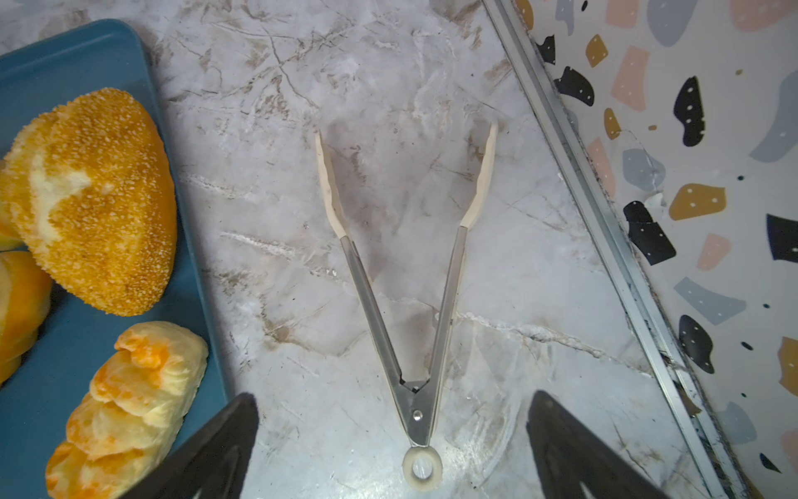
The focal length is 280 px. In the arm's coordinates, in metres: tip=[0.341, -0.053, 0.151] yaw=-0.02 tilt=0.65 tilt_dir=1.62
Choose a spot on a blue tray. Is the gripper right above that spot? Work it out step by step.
Blue tray: pixel (95, 58)
Where the gripper would land: (397, 355)
Gap right in the image ≈ -0.288 m
Gap up in the image ≈ 0.249 m
Image right, in the arm's axes = (cos(yaw), sin(yaw)) = (cos(-0.02), sin(-0.02)) = (1.000, -0.020)
Image up, in the arm's axes = (-sin(yaw), cos(yaw)) = (0.020, 1.000)
Move = gap right * image right + gap up * image up = -0.288 * (1.000, -0.020) + 0.249 * (0.020, 1.000) = (-0.283, 0.255) m
New position = tip + move = (0.341, -0.053) + (-0.283, 0.255) = (0.058, 0.202) m
Length of the move = sqrt((-0.283)^2 + 0.255^2) = 0.381 m
Lined up (within 0.02 m)? 0.381 >= 0.02, so no
